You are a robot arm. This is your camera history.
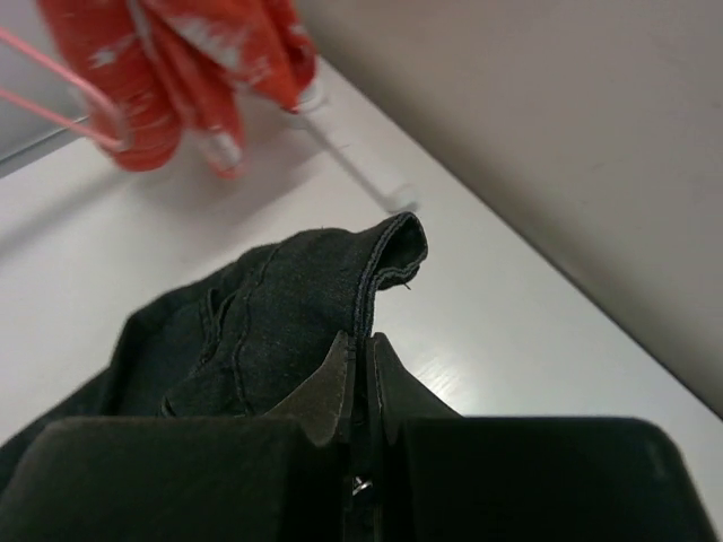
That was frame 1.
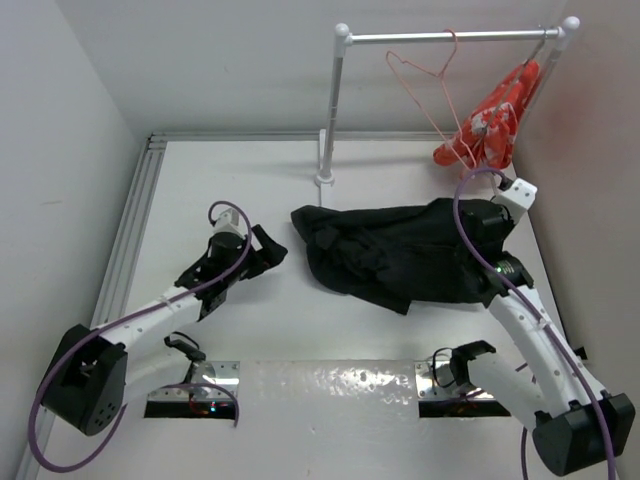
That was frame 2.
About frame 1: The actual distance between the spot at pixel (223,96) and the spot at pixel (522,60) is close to 9.2 inches.
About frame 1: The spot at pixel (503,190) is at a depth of 17.8 inches.
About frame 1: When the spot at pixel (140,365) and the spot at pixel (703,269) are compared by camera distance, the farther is the spot at pixel (703,269).
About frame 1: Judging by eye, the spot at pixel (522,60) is 13.7 inches from the camera.
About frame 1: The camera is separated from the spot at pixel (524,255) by 16.6 inches.
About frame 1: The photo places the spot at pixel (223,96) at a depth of 12.6 inches.
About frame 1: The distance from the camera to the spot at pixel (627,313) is 15.9 inches.
